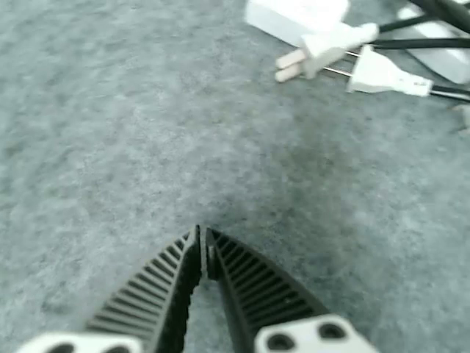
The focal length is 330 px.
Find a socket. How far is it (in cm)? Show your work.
Location: (294, 15)
Endpoints: (248, 23), (336, 23)
Size in pixels = 336 − 248 = 88 px
Physical size ≈ 4.1 cm
Distance from the camera = focal length × physical size / size in pixels = 330 × 4.1 / 88 = 15.4 cm
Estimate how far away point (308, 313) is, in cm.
8.5
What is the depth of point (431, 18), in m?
0.151
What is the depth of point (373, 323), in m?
0.142
